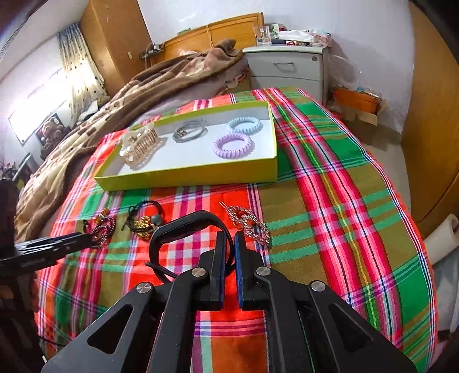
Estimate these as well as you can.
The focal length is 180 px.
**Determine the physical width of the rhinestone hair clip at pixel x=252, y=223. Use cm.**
About 2.0 cm

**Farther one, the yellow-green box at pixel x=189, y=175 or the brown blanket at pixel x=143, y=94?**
The brown blanket

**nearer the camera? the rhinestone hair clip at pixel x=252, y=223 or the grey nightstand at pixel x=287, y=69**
The rhinestone hair clip

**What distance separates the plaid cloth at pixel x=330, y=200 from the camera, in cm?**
About 15.4 cm

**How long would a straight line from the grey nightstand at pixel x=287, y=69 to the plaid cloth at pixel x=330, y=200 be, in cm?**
About 80.1 cm

